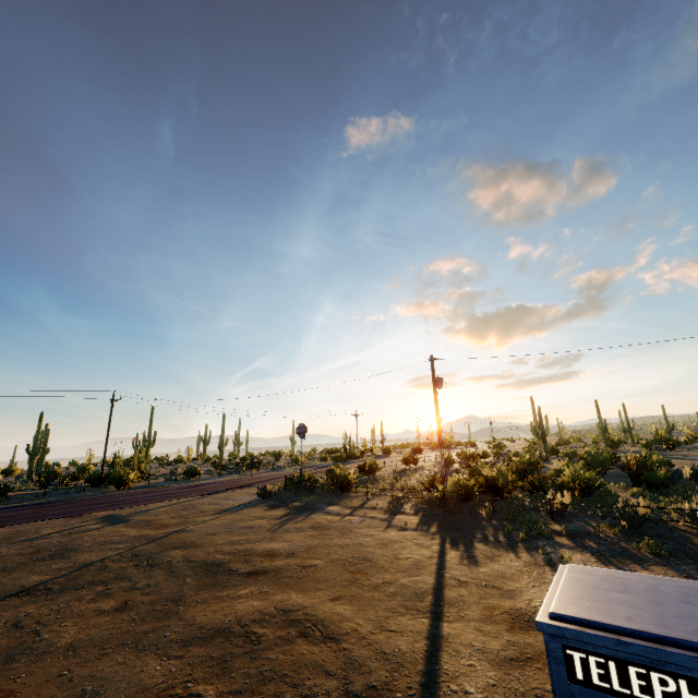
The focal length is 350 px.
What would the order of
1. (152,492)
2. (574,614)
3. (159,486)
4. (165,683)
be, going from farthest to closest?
(159,486) > (152,492) > (165,683) > (574,614)

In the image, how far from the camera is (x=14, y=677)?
5871mm

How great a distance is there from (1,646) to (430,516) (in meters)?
14.4

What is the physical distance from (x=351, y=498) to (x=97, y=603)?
14.9m

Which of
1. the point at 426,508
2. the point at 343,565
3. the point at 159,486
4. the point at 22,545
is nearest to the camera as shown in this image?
the point at 343,565

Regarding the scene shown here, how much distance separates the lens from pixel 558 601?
1919 millimetres

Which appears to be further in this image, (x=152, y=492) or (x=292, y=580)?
(x=152, y=492)

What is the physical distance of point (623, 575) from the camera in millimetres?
2254

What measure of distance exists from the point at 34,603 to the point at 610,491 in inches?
985

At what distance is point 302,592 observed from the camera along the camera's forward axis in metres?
8.62

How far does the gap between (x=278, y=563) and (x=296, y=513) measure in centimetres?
737

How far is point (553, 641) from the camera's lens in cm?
174

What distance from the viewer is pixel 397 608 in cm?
771

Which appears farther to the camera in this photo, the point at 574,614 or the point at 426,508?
the point at 426,508

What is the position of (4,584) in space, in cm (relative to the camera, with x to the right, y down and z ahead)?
(-958, 654, 972)

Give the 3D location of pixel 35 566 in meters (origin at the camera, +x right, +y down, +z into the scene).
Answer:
(-9.96, 6.91, 11.09)

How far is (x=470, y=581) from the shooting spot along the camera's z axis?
896 centimetres

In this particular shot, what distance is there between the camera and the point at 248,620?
24.0ft

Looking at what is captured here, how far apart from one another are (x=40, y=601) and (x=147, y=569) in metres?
2.42

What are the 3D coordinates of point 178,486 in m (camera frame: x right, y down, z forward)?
(-14.56, 11.77, 29.77)

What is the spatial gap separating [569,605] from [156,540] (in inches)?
612

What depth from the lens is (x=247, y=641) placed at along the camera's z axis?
6578 millimetres

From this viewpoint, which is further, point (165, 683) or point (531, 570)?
point (531, 570)
